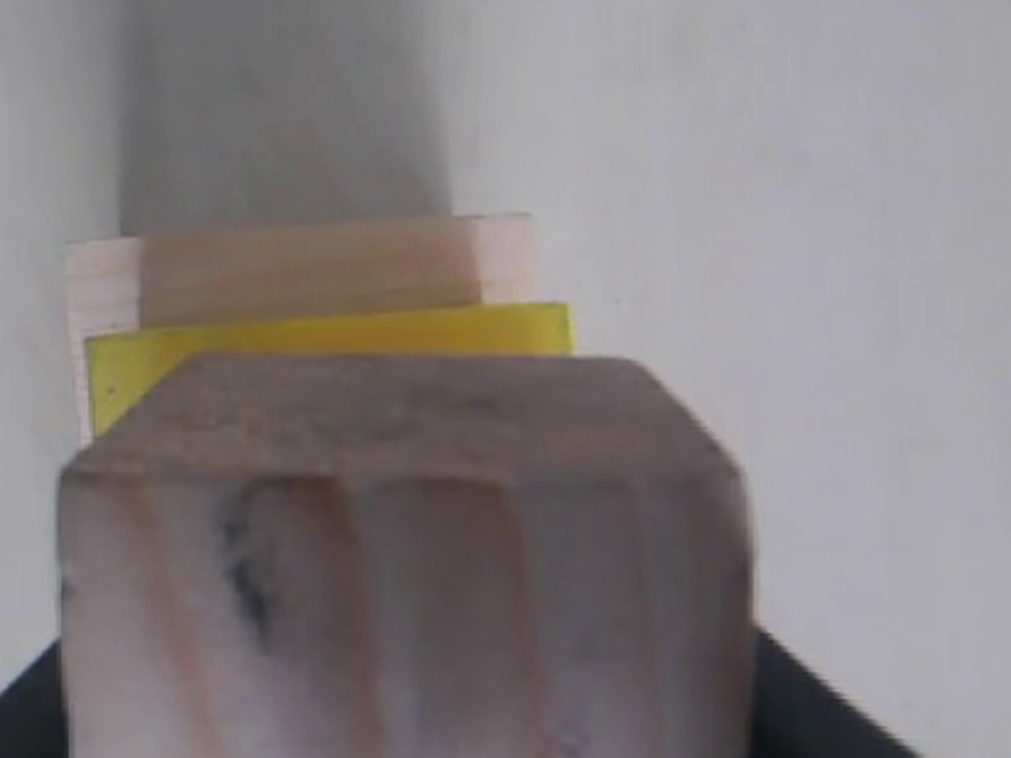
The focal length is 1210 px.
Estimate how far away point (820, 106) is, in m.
0.314
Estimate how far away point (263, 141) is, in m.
0.299
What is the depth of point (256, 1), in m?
0.299
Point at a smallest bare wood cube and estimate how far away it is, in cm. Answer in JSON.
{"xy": [408, 631], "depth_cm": 7.6}
